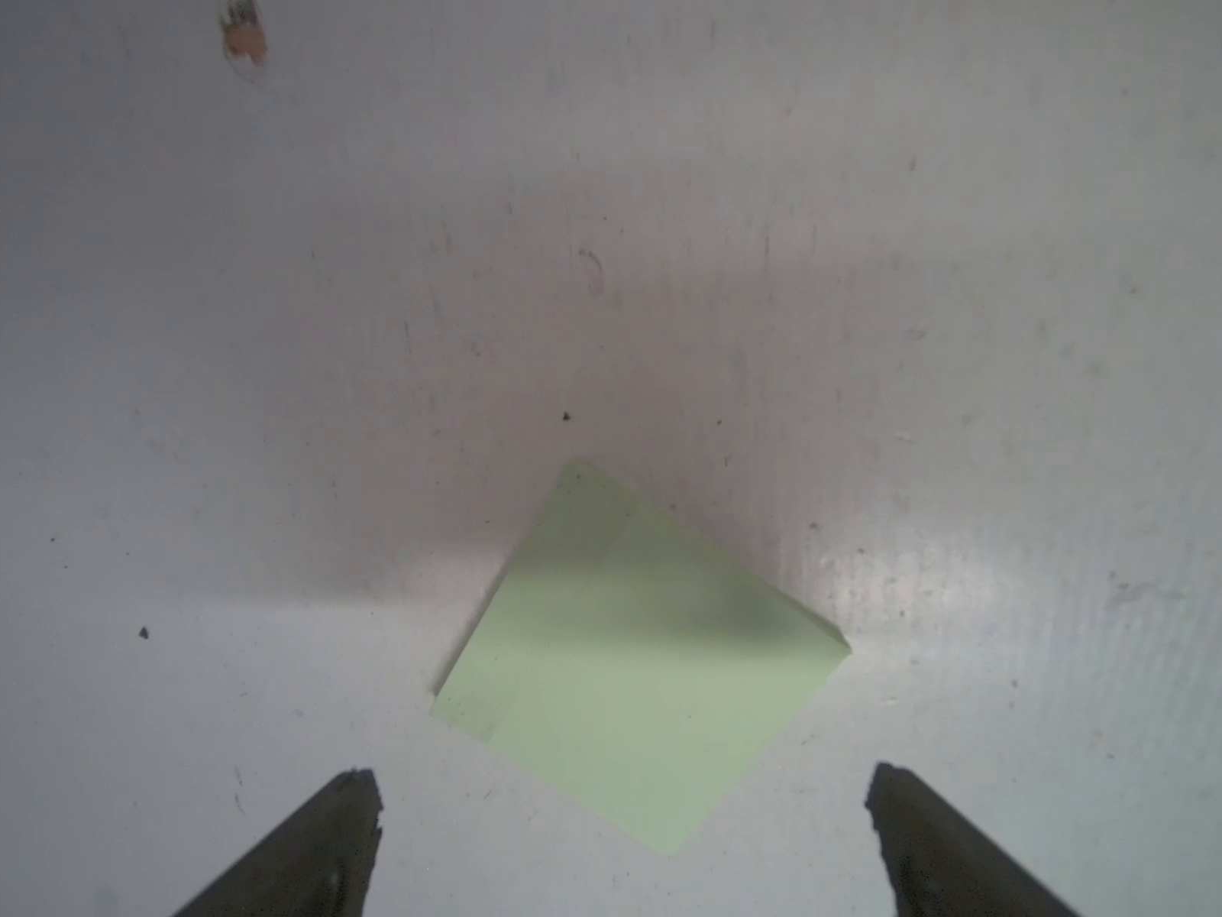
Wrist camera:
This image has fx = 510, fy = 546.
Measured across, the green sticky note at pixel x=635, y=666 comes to 81mm.
